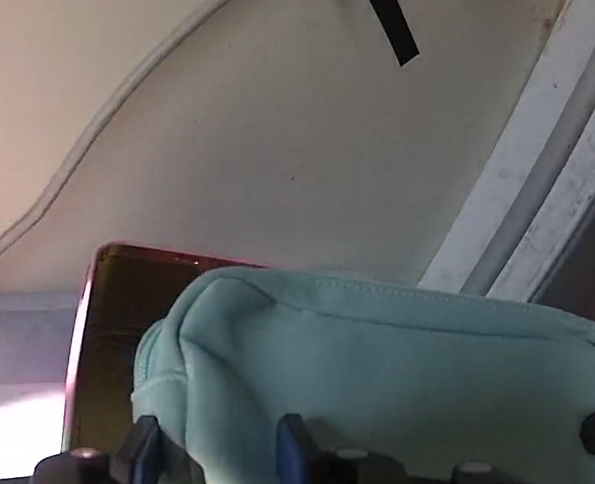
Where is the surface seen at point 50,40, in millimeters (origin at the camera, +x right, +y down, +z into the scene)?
(-116, -101, 247)

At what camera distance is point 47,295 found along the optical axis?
1.068ft

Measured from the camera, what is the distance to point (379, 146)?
0.419 m

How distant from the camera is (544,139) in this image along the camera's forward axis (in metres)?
0.460

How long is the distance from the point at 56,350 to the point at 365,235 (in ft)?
0.890

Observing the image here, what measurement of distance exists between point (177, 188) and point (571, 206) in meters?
0.355

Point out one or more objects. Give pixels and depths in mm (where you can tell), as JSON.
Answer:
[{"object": "open gold metal tin", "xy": [111, 308]}, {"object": "teal fabric pouch", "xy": [394, 370], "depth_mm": 200}]

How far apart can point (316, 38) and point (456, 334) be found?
0.199 m

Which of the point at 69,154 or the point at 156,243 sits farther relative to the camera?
the point at 156,243

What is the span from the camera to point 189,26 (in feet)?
0.929

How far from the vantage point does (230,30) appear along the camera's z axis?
299 mm

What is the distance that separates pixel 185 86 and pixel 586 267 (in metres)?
0.391

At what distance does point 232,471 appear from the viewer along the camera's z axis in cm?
13.8

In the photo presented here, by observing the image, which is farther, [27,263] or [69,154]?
[27,263]

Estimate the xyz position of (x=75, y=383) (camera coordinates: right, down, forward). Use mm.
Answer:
(-75, 47, 178)

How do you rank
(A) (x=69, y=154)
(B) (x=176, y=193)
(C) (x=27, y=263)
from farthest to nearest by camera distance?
(B) (x=176, y=193) → (C) (x=27, y=263) → (A) (x=69, y=154)

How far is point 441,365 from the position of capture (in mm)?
210

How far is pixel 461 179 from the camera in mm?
503
